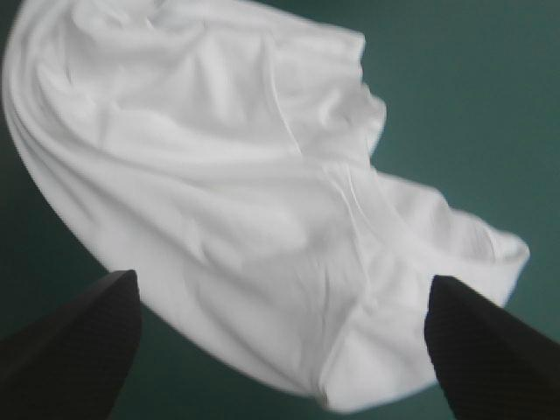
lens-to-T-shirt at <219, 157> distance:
312 millimeters.
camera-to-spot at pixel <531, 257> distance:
325 millimeters.
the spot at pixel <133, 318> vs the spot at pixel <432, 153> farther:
The spot at pixel <432, 153>.
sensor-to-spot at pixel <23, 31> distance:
315 millimeters.
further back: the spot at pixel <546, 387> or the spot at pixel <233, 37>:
The spot at pixel <233, 37>.
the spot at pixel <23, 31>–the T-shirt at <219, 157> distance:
169 millimeters.
